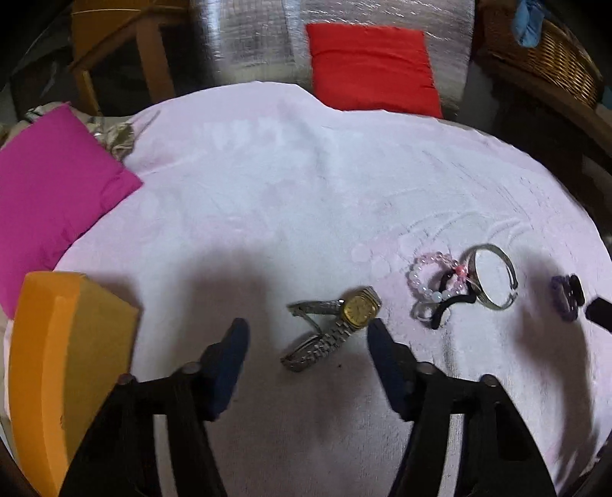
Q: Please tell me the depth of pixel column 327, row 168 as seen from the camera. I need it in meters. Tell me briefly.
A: The camera sees pixel column 327, row 168 at a depth of 0.270 m.
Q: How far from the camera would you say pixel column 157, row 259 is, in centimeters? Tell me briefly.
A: Relative to the camera, pixel column 157, row 259 sits at a depth of 20.1 cm.
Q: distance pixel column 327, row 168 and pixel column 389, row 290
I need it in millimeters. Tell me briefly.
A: The real-world distance between pixel column 327, row 168 and pixel column 389, row 290 is approximately 173 mm.
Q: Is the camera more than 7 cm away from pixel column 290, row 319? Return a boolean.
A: true
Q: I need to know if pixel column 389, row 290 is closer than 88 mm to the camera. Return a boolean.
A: false
